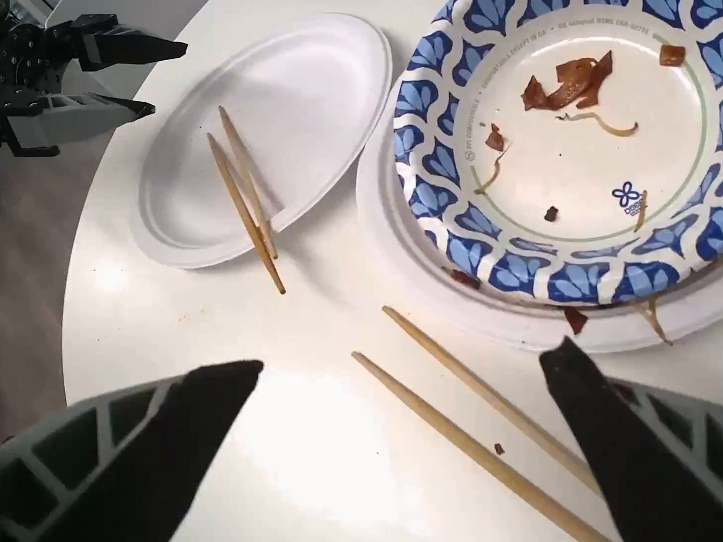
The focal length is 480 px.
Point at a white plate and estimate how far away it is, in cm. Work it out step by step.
Pixel: (305, 93)
Edges: (134, 236), (388, 45)
Size in the image = sqrt((388 - 134)^2 + (236 - 45)^2) = 318 px
Actual size: about 25.3 cm
Depth = focal length * actual size / size in the image = 480 * 25.3 / 318 = 38.2 cm
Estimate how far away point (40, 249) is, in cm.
203.8
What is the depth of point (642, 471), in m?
0.074
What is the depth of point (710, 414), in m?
0.074
